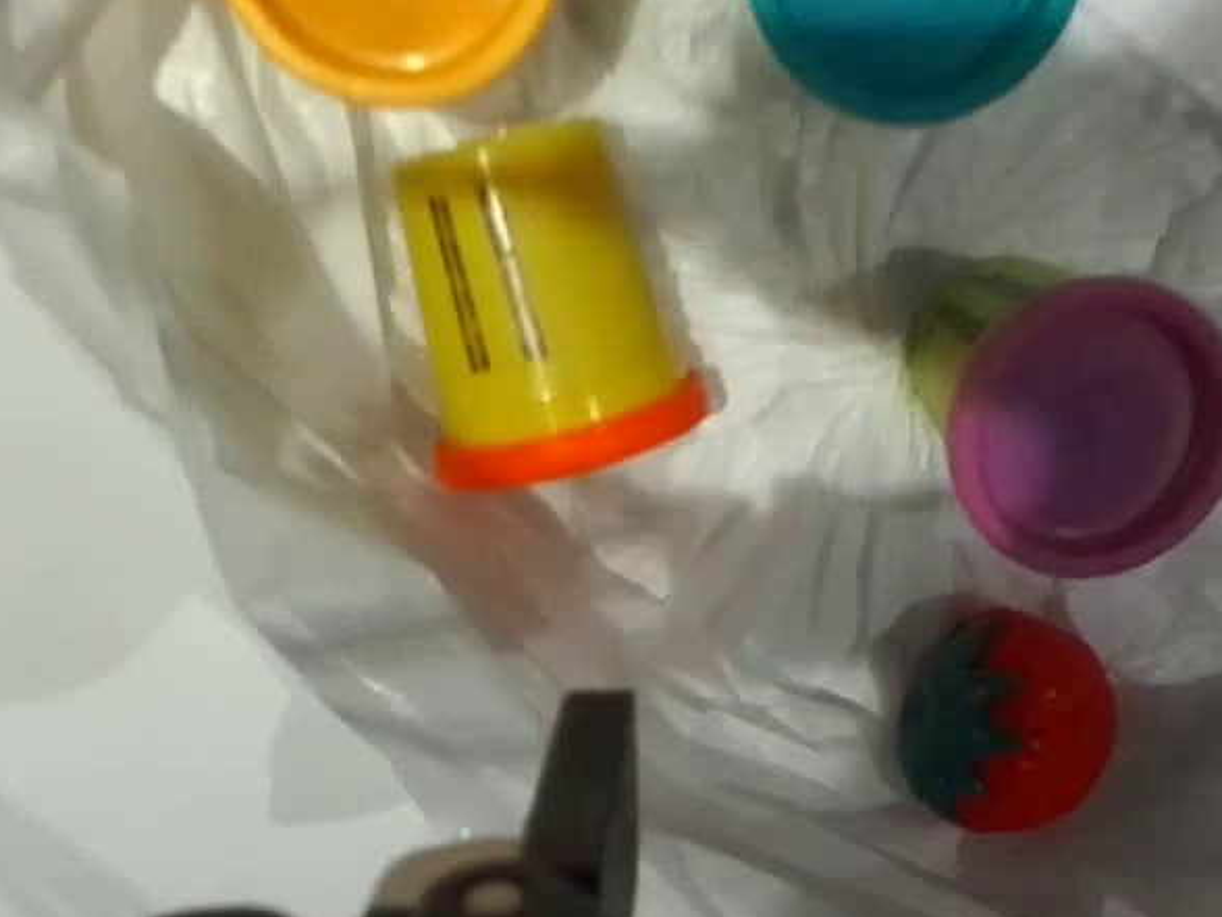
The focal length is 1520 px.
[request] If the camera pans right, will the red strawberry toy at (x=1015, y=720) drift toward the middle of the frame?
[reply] yes
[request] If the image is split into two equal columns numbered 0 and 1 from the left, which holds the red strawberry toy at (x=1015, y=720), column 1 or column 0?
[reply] column 1
